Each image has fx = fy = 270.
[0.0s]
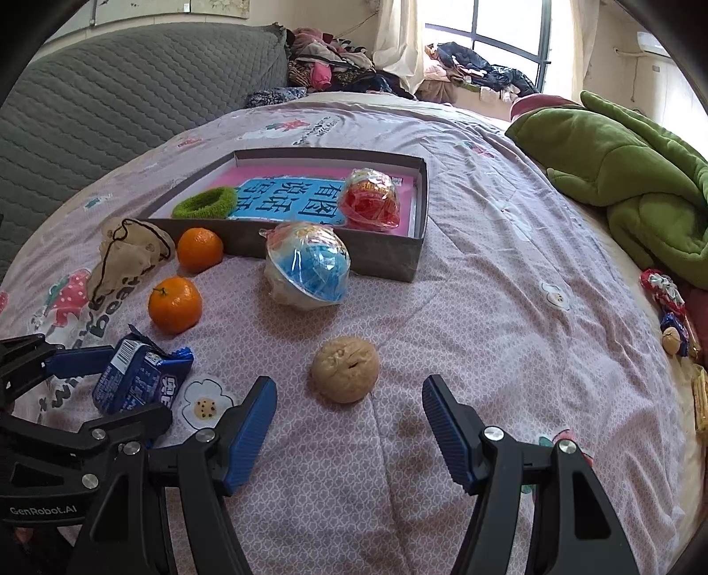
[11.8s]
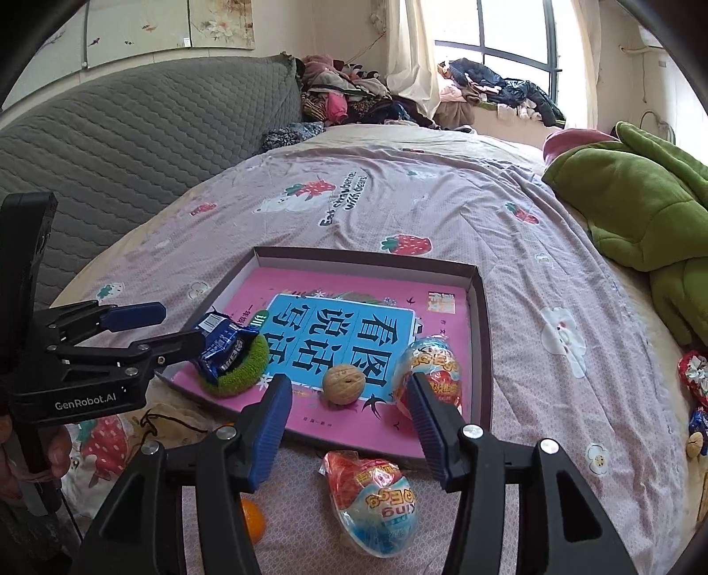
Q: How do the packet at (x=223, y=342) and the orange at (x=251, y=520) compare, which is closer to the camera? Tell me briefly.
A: Going with the orange.
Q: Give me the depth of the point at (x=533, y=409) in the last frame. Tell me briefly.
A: 18.8 cm.
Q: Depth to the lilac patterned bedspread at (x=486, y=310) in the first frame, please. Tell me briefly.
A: About 17.9 cm.
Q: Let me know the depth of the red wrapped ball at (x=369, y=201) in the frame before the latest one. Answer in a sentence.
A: It's 20.0 cm away.
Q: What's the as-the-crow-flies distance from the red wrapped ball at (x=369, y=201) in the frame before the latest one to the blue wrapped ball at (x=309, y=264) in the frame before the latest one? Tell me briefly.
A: Roughly 9.4 cm.
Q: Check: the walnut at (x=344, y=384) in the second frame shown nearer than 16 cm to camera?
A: No
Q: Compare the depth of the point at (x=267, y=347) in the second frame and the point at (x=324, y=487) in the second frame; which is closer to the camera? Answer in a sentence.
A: The point at (x=324, y=487) in the second frame is nearer the lens.
